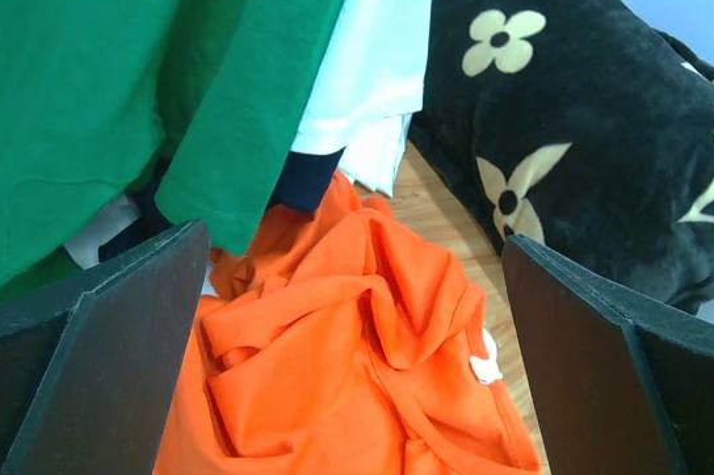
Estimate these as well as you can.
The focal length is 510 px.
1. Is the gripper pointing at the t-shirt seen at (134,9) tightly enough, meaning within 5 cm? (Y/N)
N
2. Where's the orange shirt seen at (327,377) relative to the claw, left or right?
Left
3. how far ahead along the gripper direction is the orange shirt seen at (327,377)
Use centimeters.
1.6 cm
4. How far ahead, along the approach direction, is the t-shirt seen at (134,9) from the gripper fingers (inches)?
4.2 in
